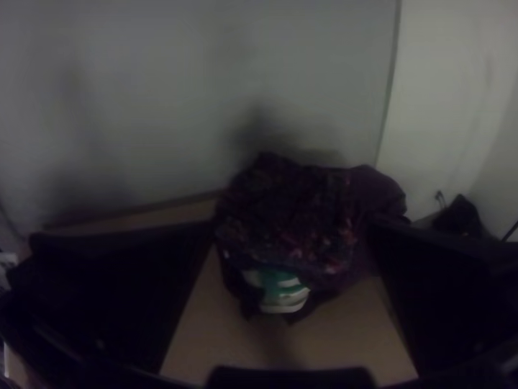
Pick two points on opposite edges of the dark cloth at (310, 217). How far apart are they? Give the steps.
Physical span ≈ 18.6 cm
Endpoints: (302, 281), (317, 167)
Span in pixels = √((317 − 302)² + (281 − 167)²) = 115 px
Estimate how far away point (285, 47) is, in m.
0.599
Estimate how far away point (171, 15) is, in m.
0.463
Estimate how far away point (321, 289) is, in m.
0.375
